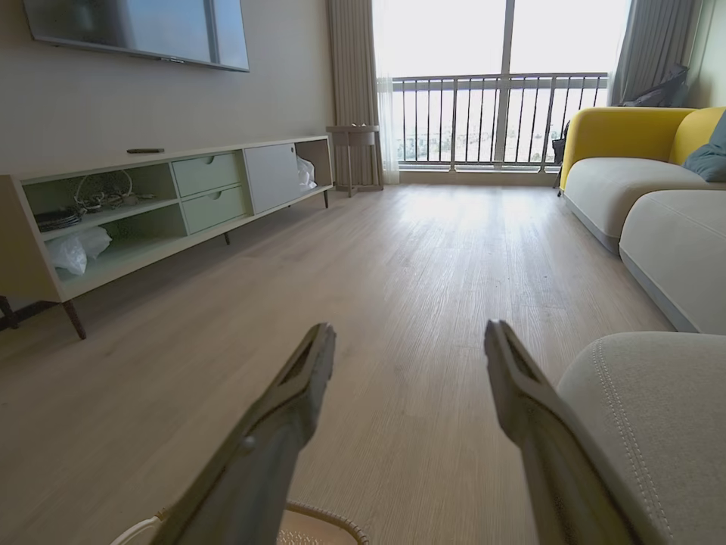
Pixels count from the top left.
**Distance of the surface at (266,227) from the lens?
A. 2.3 m
B. 3.9 m**
A

**How far is the surface at (55,163) located from the surface at (538,119)?
A. 3.1 m
B. 6.5 m
C. 13.7 m
D. 1.5 m**
A

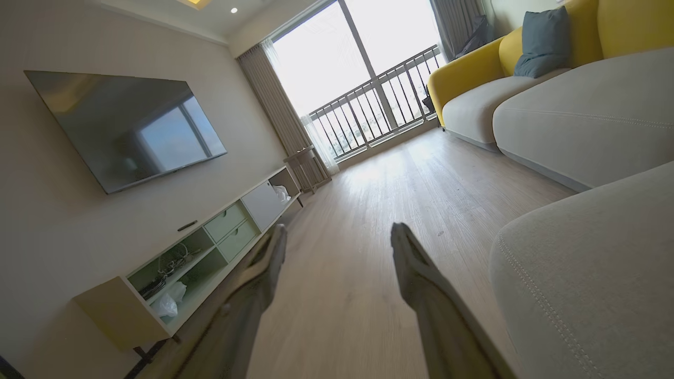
**Distance of the surface at (197,98) from the lens?
A. 4.1 m
B. 2.4 m**
B

**How far is the surface at (290,313) located from the surface at (161,288)?
A. 0.2 m
B. 0.4 m
C. 0.6 m**
C

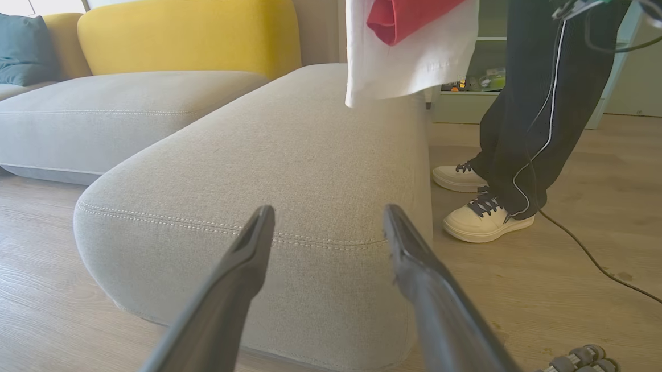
**Distance of the surface at (241,206) from the lens?
A. 0.7 m
B. 0.4 m
C. 0.2 m**
B

**How far is the surface at (286,98) located from the surface at (241,206)?
A. 2.9 m
B. 1.5 m
C. 0.4 m
D. 0.8 m**
C

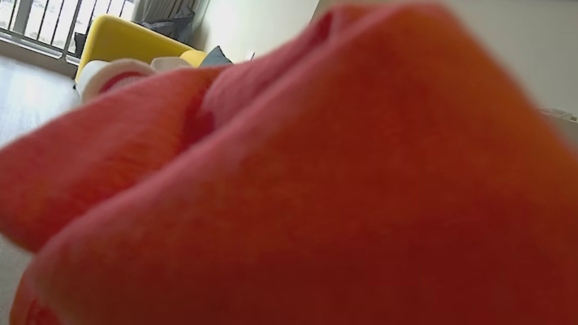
**Distance of the surface at (77,8) from the lens?
A. 0.7 m
B. 6.1 m
C. 3.0 m
D. 1.5 m**
C

**How far is the surface at (0,79) located from the surface at (203,29)?
A. 6.8 m
B. 1.5 m
C. 3.2 m**
B

